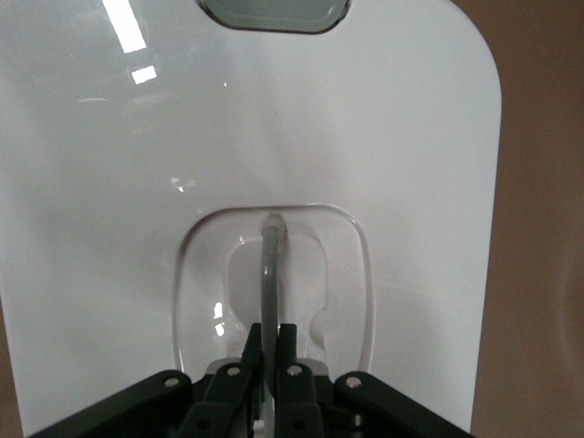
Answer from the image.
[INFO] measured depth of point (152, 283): 16.6 centimeters
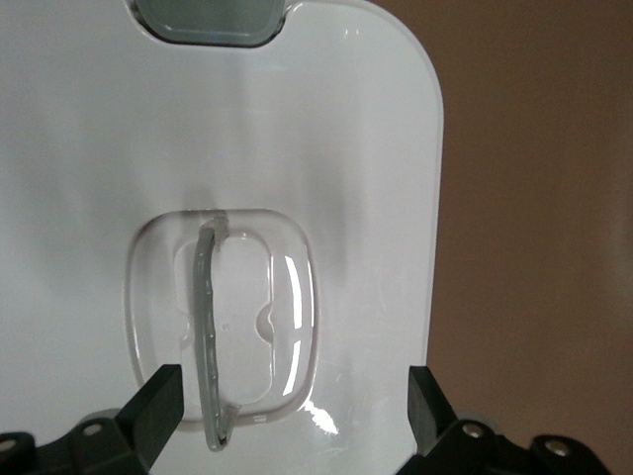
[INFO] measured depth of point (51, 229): 17.7 centimeters
